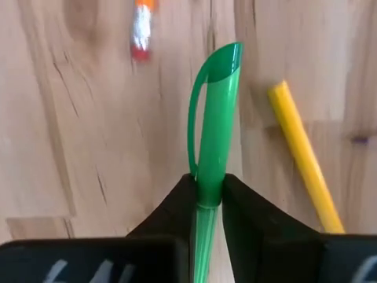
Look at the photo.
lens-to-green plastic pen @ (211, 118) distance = 9.6 centimeters.
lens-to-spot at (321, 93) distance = 10.8 centimeters.
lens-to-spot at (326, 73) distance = 10.6 centimeters.
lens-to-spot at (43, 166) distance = 13.1 centimeters.
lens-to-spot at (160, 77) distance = 11.4 centimeters.
